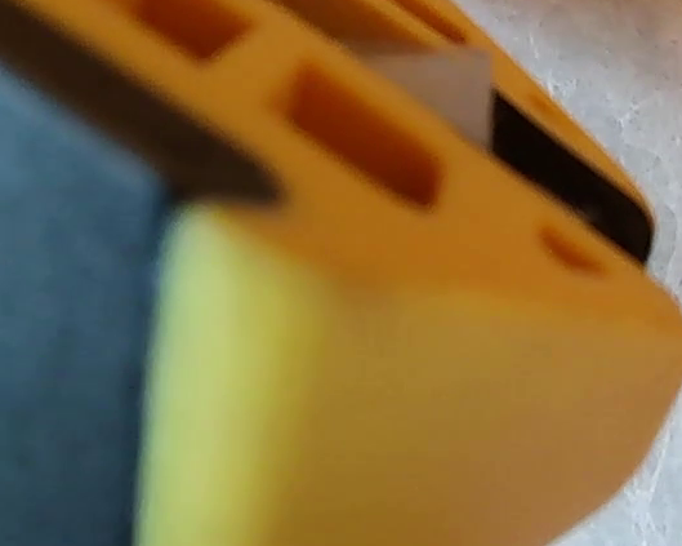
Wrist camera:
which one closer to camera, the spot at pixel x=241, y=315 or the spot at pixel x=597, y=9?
spot at pixel x=241, y=315

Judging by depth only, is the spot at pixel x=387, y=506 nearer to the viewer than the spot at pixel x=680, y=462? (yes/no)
yes

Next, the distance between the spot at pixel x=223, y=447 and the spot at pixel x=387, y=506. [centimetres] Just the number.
1.1

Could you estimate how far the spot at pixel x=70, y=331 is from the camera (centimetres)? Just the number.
3.3

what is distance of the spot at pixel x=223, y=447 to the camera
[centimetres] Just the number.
3.4

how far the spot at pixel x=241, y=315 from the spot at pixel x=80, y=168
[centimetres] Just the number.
0.8

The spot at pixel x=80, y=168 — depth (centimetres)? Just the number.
3.0

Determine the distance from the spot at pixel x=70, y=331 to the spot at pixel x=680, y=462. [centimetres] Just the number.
18.8

